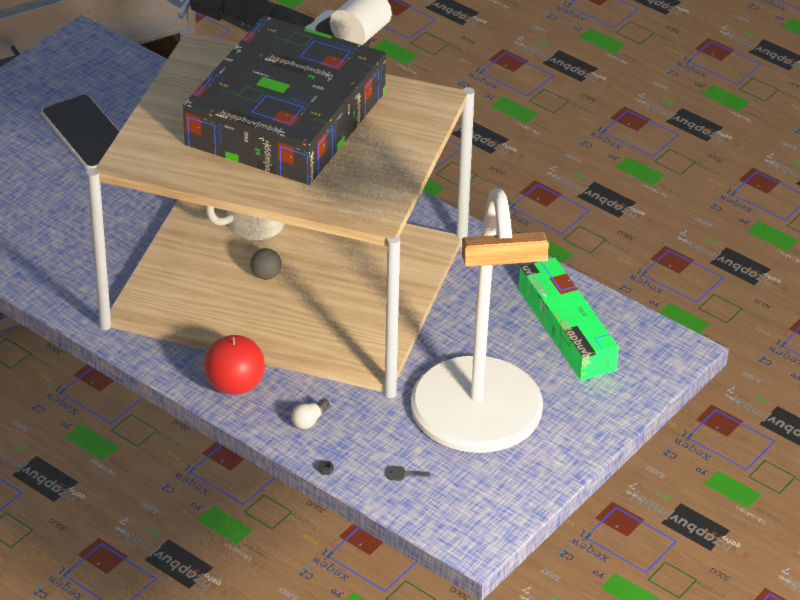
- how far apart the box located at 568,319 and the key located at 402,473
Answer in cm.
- 31 centimetres
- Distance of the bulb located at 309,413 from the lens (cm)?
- 302 centimetres
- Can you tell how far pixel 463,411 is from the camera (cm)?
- 304 centimetres
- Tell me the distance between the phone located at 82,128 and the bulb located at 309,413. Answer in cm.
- 65 centimetres
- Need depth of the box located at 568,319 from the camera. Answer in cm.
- 313 centimetres
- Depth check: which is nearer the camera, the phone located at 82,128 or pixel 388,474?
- Pixel 388,474
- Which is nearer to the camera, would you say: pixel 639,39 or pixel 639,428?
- Pixel 639,428
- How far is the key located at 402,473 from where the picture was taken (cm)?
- 298 centimetres
